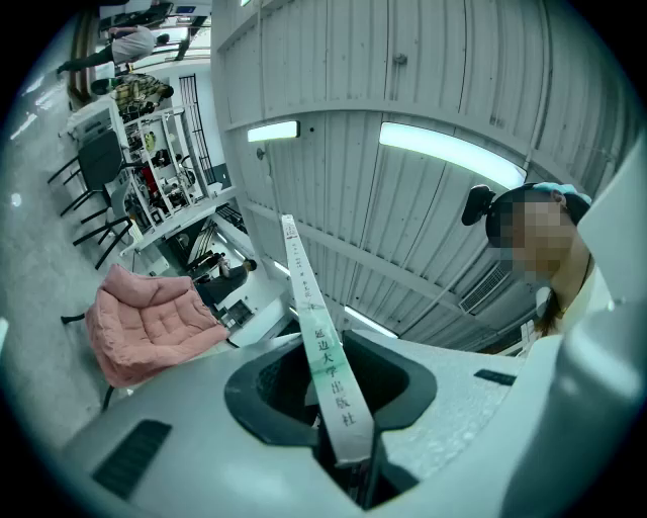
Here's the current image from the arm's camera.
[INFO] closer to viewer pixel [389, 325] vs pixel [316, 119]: pixel [316, 119]
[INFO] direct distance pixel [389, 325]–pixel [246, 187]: 4.8 meters
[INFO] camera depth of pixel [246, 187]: 3.5 meters
